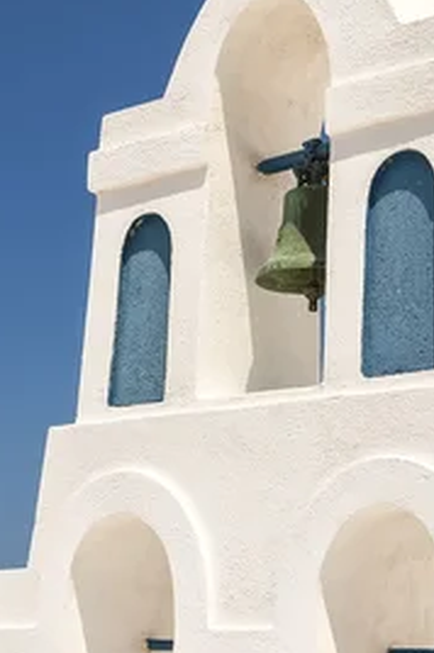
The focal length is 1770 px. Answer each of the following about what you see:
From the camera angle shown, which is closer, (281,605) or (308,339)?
(281,605)

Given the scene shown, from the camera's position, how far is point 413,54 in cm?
890

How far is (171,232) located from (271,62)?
3.90 feet

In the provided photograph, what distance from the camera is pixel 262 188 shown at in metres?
10.1

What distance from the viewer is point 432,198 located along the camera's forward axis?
8.67 metres

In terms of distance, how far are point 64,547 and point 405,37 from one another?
3343 millimetres

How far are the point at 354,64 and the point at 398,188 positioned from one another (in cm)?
78

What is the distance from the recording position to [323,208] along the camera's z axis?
9.64 meters

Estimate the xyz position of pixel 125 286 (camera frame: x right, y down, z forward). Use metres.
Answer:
(-0.52, -0.23, 10.10)

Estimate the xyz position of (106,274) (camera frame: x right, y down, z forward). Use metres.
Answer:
(-0.64, -0.30, 10.16)

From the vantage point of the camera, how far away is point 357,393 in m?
8.64

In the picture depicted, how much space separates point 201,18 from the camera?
1006 cm

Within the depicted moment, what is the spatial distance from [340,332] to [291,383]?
1321 millimetres

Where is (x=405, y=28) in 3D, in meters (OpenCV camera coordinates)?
(0.96, -1.51, 8.99)

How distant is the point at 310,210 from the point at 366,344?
1123 mm

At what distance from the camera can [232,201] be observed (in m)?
9.90

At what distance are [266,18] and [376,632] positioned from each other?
3.45m

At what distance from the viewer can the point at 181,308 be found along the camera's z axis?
9.64 m

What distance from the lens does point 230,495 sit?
908 cm
